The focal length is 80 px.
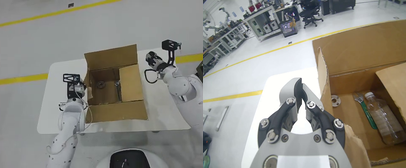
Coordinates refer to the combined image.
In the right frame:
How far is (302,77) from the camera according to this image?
50.7cm

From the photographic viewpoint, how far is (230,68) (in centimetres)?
240.9

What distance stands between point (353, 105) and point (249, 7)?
389.2 centimetres

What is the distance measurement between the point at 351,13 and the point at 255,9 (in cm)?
350.6

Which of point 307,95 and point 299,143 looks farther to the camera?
point 307,95

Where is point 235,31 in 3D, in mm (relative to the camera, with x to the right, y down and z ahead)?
(-3469, -2789, 3657)

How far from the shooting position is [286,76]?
56.1 cm

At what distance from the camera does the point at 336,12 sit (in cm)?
258.0

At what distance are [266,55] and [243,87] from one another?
3.599ft

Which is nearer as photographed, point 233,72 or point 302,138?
point 302,138

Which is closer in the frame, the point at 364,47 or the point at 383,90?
the point at 364,47

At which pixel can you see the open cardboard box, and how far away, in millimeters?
(353,52), 221 millimeters

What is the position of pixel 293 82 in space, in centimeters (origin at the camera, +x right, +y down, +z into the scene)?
(-1.2, -0.3, 10.7)

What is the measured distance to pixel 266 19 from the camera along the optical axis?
2.712 metres

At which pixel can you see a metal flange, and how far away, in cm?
(336, 100), 35.4 cm

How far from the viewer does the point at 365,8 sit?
89.79 inches

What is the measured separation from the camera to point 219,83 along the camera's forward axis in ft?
6.849

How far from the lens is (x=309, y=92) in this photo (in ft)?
0.359

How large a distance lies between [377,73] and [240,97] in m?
1.985
